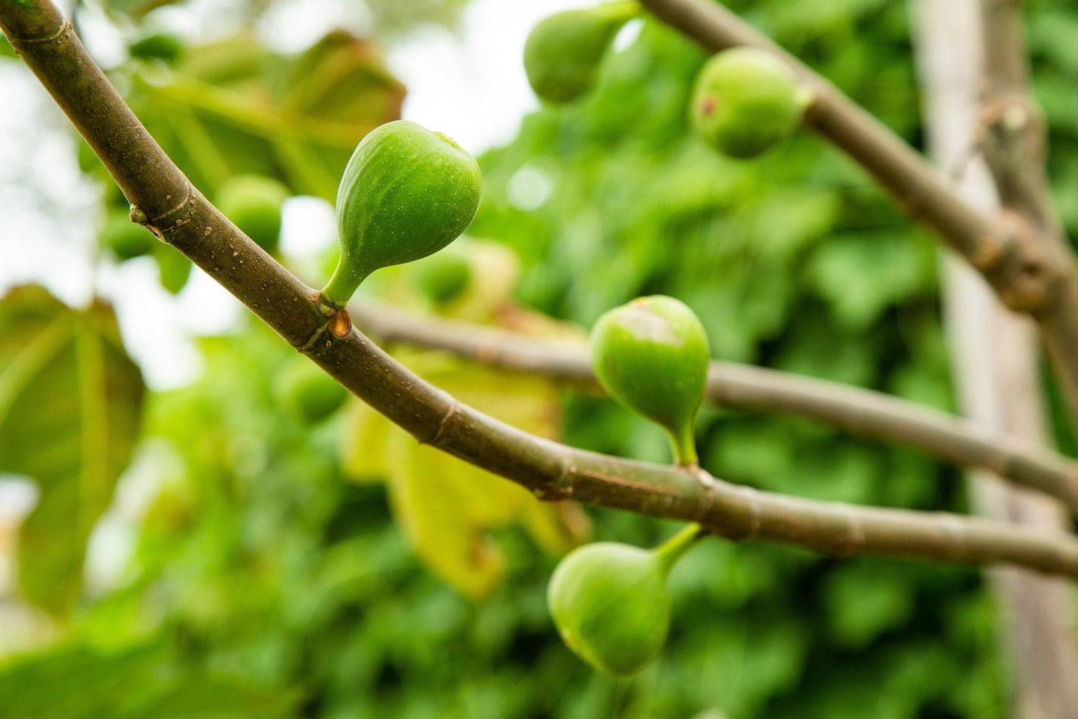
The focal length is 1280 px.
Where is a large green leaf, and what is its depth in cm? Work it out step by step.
Pixel: (268, 110)
Edges: (139, 116), (402, 99)
Span in pixels = sqrt((402 - 139)^2 + (116 - 99)^2) = 264 px
Physical span ≈ 11.4 cm
Depth = focal length * physical span / span in pixels = 1280 * 11.4 / 264 = 55.3 cm
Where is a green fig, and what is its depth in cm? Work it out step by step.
Pixel: (399, 202)
Edges: (324, 302), (450, 139)
Span in pixels = sqrt((450 - 324)^2 + (302 - 139)^2) = 206 px
Physical span ≈ 4.1 cm
Depth = focal length * physical span / span in pixels = 1280 * 4.1 / 206 = 25.5 cm
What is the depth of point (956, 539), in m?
0.333
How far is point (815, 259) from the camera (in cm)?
69.0
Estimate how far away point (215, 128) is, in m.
0.551
